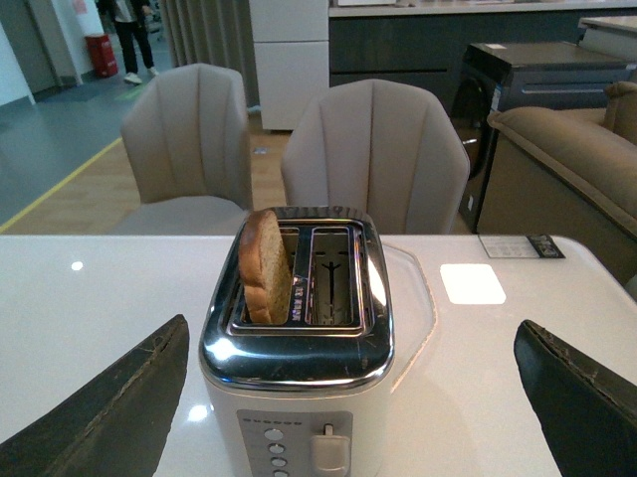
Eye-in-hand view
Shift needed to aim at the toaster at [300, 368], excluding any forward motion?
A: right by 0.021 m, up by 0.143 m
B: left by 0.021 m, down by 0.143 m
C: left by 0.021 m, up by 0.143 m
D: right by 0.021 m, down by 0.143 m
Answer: B
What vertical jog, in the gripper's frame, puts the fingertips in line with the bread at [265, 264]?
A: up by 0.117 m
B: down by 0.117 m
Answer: B
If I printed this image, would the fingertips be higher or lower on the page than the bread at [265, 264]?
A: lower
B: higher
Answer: A
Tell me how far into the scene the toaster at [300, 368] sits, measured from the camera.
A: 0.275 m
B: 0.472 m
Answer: A
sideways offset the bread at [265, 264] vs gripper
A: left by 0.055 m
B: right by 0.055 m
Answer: A
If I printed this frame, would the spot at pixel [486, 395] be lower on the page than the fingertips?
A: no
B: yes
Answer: B
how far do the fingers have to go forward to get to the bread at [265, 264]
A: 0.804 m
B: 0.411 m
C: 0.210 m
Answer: C
